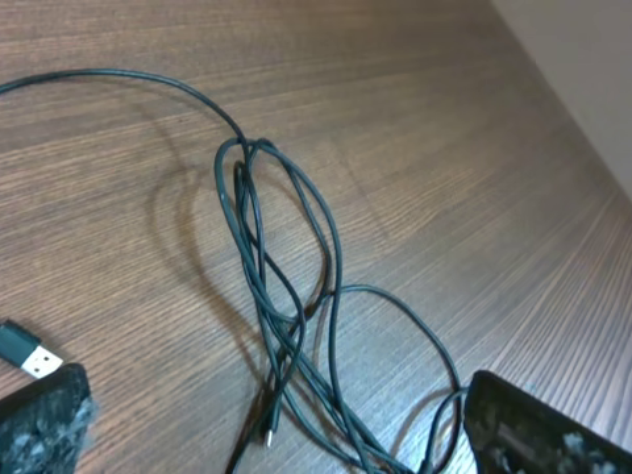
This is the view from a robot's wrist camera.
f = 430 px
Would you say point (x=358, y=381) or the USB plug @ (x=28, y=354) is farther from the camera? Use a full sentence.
In terms of distance to the camera, between point (x=358, y=381) and the USB plug @ (x=28, y=354) the larger belongs to point (x=358, y=381).
